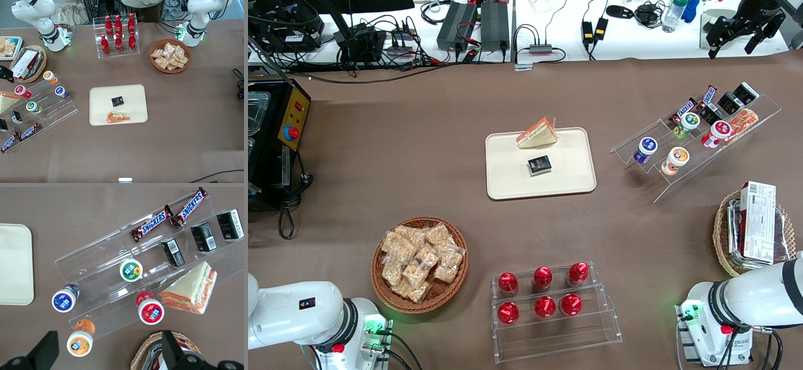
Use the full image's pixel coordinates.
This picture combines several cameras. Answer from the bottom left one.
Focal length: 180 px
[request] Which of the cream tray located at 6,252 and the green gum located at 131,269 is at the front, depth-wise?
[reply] The green gum
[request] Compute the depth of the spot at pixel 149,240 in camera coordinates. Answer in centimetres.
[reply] About 58.2 centimetres
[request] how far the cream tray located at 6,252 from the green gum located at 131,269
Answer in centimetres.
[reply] About 43.1 centimetres
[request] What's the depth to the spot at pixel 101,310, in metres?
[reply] About 0.623 metres
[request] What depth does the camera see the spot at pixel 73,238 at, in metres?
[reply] About 0.575 metres
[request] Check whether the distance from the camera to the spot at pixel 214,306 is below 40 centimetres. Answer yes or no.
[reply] No
